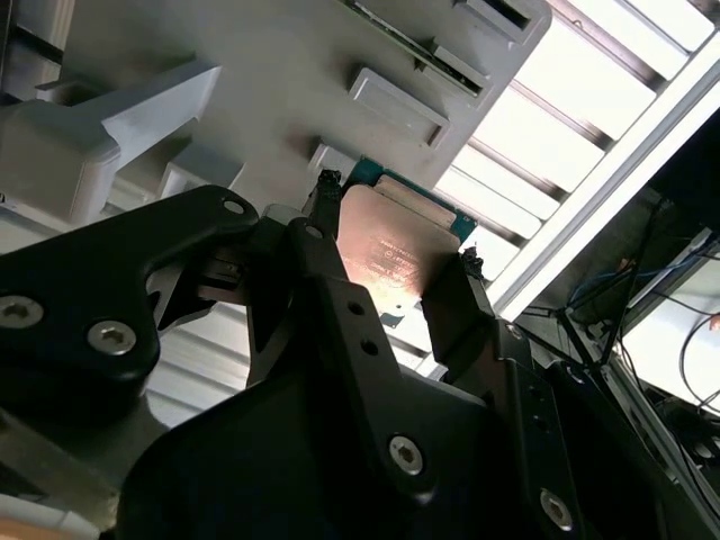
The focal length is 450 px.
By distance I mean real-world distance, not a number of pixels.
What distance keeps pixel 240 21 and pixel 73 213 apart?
0.149 meters

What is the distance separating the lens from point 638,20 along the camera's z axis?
235mm

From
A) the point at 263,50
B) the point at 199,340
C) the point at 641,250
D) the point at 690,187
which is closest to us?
the point at 263,50

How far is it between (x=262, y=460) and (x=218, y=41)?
9.38 inches

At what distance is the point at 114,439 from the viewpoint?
6.1cm

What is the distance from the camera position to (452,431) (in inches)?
3.11

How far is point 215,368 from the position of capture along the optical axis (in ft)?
1.229

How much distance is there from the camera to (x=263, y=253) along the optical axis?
4.14 inches

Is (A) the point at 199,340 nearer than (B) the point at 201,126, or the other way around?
(B) the point at 201,126

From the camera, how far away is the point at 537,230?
0.301m

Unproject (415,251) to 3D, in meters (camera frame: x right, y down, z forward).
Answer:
(0.019, -0.005, 0.146)

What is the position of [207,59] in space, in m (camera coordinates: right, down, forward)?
(-0.082, -0.114, 0.242)

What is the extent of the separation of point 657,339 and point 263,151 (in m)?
1.376

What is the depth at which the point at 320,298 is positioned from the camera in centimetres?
8.5

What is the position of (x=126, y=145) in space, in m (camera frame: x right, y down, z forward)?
(-0.089, -0.047, 0.170)

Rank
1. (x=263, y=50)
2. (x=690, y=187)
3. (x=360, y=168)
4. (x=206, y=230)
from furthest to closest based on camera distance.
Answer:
(x=690, y=187)
(x=263, y=50)
(x=360, y=168)
(x=206, y=230)

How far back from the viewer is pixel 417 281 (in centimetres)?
15.3

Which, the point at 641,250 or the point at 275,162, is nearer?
the point at 275,162

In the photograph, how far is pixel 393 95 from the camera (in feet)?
0.787

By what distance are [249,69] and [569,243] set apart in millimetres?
233

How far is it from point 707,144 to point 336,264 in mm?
1288

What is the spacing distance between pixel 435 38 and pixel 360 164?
0.461 feet
